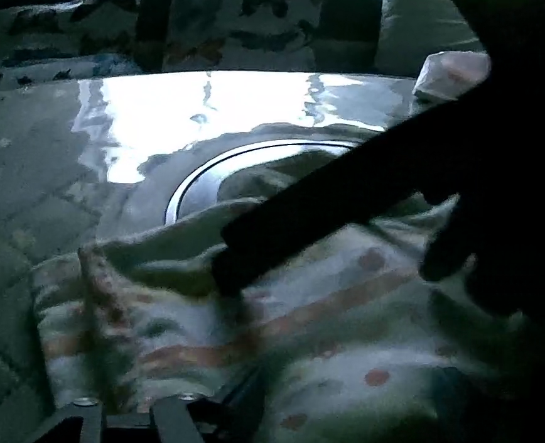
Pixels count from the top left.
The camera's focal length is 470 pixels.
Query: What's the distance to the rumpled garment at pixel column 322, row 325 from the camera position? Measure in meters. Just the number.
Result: 0.180
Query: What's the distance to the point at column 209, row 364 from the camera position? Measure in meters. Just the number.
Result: 0.163
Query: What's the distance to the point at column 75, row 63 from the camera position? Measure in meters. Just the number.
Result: 1.479
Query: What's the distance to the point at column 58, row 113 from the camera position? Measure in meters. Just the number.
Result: 0.431
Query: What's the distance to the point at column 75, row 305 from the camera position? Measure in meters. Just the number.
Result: 0.198
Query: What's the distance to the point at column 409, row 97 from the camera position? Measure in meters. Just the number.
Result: 0.556
